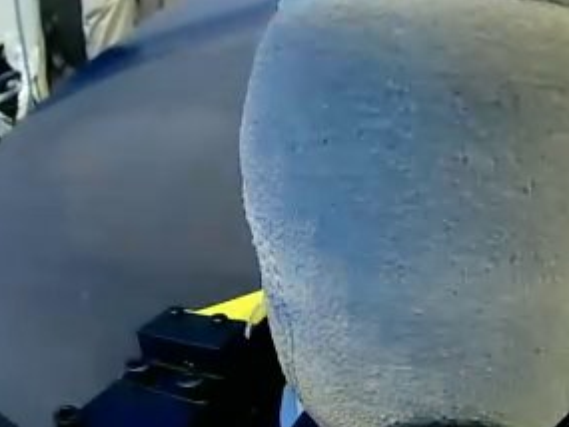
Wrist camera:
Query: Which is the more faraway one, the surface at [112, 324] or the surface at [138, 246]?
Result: surface at [138, 246]
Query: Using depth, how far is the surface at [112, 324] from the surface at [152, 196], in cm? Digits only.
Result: 8.2
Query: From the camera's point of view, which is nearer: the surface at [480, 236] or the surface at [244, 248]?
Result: surface at [480, 236]
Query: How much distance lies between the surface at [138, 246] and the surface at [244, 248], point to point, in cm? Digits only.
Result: 5.9
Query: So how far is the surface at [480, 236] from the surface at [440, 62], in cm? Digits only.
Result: 2.4
